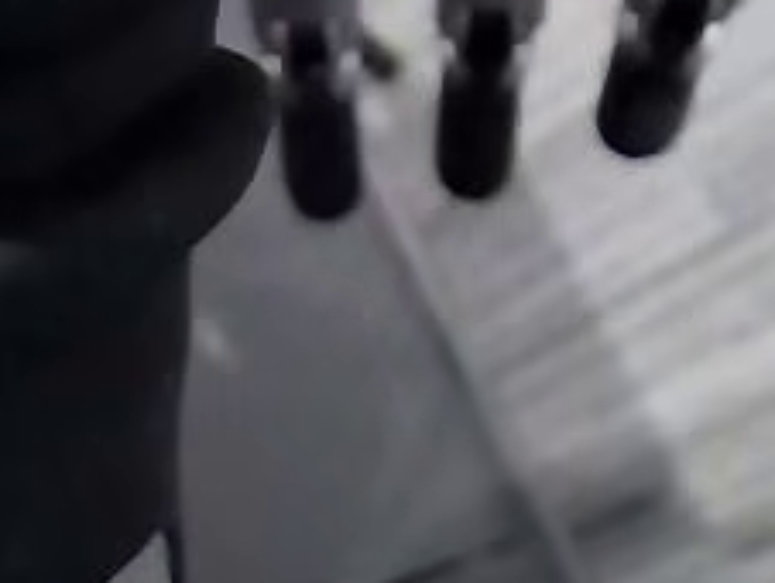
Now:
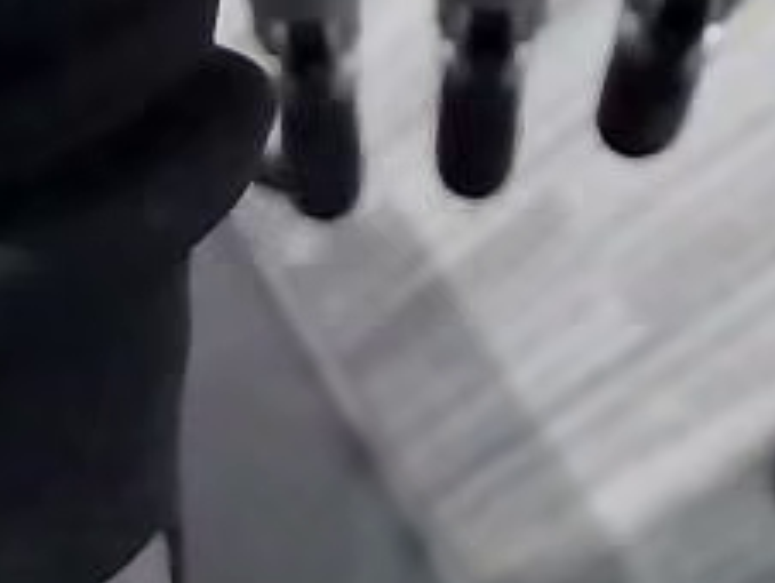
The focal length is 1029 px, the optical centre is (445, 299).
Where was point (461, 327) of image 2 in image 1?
[530, 211]
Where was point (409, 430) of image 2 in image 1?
[473, 308]
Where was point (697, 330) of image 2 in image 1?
out of view
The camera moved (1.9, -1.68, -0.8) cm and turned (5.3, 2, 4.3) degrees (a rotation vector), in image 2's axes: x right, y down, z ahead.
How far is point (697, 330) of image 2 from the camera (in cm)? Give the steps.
Match in image 1: out of view, so can't triangulate
Estimated depth ≈ 60.7 cm
